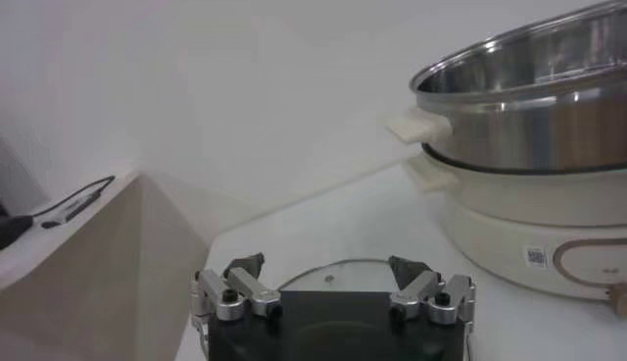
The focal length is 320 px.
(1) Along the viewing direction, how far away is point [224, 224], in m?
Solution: Maybe 0.728 m.
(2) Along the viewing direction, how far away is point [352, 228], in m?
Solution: Maybe 0.556 m.
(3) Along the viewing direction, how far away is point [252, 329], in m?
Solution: Maybe 0.138 m.
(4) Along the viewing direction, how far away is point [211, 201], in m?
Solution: Maybe 0.706 m.
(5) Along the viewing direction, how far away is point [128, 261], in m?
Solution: Maybe 0.735 m.
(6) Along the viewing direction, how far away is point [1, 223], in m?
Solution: Maybe 0.475 m.
